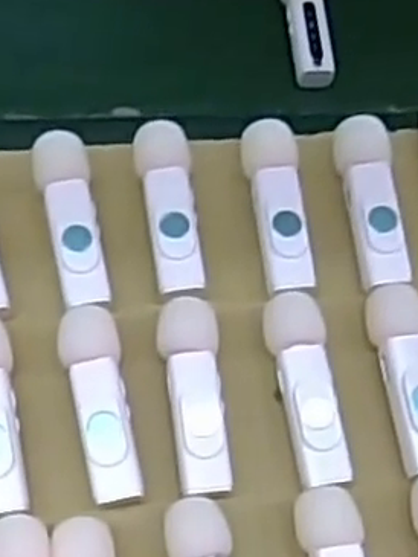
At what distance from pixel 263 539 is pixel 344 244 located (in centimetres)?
11.0

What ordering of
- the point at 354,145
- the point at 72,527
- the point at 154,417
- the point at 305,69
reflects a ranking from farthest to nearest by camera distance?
the point at 305,69
the point at 354,145
the point at 154,417
the point at 72,527

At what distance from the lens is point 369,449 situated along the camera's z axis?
1.060 feet

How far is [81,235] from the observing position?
1.058 feet

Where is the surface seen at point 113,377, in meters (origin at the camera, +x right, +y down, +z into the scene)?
(-0.030, 0.031, 0.304)

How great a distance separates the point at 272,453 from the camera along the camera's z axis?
12.45 inches

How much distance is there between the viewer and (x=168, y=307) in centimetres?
31.8

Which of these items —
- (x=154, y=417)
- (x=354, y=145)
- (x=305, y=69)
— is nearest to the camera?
(x=154, y=417)

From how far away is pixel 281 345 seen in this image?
0.318 m

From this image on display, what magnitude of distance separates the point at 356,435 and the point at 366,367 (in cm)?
2.4

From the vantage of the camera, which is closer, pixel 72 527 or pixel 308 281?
pixel 72 527

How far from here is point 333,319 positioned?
13.44 inches

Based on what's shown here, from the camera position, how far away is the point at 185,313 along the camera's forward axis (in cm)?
31.7

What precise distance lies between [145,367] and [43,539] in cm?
6.8

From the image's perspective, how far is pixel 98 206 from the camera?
343 mm

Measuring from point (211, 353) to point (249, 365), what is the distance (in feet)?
0.067

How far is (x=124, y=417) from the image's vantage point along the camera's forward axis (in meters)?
0.298

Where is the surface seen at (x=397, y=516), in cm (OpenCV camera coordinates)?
(6.0, 7.6, 31.1)

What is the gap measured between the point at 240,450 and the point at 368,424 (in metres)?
0.044

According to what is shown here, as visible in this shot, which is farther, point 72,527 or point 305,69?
point 305,69

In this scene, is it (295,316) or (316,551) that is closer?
(316,551)

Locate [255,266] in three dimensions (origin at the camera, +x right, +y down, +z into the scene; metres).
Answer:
(0.016, -0.004, 0.343)

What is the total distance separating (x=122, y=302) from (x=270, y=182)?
0.218 ft
